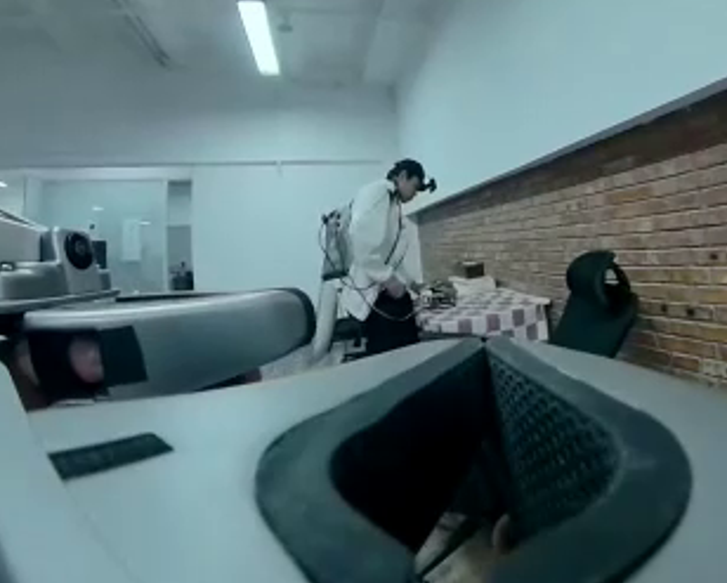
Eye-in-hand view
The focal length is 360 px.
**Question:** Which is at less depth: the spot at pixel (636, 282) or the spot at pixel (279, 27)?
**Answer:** spot at pixel (636, 282)

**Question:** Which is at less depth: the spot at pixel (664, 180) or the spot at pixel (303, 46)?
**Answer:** spot at pixel (664, 180)

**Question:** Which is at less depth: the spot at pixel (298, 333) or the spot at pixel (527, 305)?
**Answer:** spot at pixel (298, 333)

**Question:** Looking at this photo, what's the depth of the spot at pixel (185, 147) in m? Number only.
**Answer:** 4.02

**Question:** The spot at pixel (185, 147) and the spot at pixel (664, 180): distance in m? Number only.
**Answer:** 4.62

